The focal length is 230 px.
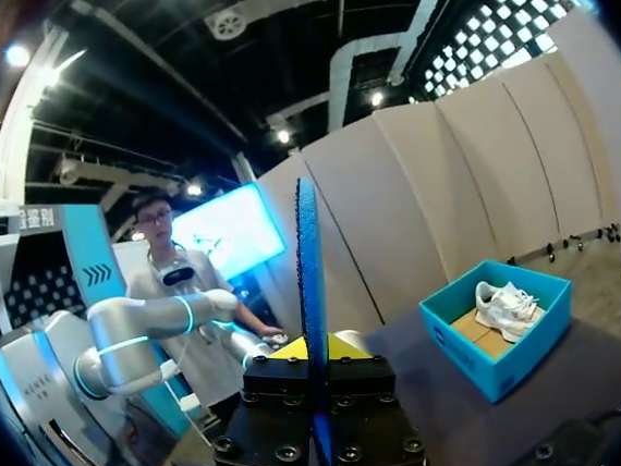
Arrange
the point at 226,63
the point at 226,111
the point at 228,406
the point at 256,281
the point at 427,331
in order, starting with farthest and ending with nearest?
1. the point at 226,111
2. the point at 226,63
3. the point at 256,281
4. the point at 228,406
5. the point at 427,331

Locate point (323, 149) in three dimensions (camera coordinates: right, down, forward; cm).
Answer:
(9.8, -69.3, 182.0)

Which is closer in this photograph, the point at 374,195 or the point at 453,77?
the point at 374,195

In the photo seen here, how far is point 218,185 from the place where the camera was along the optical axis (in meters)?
5.97

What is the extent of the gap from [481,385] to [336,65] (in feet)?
18.50

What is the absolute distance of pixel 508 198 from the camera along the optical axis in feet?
5.14

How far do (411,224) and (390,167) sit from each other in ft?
1.59

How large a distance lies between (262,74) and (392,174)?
4097 mm

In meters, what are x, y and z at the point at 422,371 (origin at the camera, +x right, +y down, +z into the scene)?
(0.311, 0.384, 0.500)

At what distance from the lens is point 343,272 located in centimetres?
191.8

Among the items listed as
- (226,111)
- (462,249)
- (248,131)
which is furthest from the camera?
(248,131)

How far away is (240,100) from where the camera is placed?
14.493 ft

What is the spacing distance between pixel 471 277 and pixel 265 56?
195.23 inches

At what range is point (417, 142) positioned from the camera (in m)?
1.67

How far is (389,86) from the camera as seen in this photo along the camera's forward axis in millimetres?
4775

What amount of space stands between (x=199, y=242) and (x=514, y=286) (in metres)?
1.91

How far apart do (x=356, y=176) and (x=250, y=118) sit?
14.731 ft

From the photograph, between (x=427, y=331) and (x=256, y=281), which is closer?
(x=427, y=331)

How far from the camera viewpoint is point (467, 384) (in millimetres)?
358

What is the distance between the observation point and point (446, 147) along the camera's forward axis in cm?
171.8

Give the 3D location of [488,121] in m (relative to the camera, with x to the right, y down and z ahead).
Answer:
(1.625, -1.090, 1.467)

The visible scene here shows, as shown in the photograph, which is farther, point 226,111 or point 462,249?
point 226,111

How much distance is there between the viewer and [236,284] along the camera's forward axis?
2.19m
